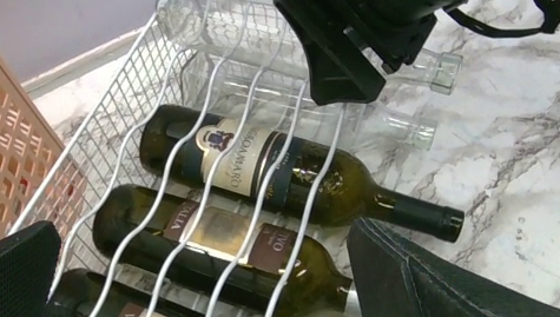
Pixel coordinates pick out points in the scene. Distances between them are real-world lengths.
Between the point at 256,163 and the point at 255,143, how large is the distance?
19mm

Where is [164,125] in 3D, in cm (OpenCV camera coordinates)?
(-10.9, -3.1, 47.2)

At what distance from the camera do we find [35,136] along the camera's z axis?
0.445 meters

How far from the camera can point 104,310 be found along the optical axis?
378mm

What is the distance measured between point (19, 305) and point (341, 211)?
345mm

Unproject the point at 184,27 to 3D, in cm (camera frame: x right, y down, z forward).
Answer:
(-9.6, -13.1, 50.7)

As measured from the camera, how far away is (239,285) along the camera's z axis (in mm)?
397

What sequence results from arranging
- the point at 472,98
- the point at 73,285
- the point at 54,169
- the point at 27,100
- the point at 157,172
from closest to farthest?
1. the point at 54,169
2. the point at 73,285
3. the point at 27,100
4. the point at 157,172
5. the point at 472,98

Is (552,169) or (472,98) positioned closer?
(552,169)

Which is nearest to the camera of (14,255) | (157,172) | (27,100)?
(14,255)

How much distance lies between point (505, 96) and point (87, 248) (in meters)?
0.453

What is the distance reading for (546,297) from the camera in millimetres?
449

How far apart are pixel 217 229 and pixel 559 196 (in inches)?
12.67

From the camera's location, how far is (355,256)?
148 millimetres

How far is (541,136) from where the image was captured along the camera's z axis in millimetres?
537

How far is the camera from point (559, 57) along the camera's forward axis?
1.940 feet

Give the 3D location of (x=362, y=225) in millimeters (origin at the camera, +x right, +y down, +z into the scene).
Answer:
(22, 19, 144)

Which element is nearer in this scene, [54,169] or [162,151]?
[54,169]

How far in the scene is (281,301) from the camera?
15.49 inches

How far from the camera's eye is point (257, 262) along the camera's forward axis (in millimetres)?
395

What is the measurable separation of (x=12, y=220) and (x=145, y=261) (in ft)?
0.371

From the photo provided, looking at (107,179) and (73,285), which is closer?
(73,285)

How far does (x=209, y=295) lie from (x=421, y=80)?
0.319 metres
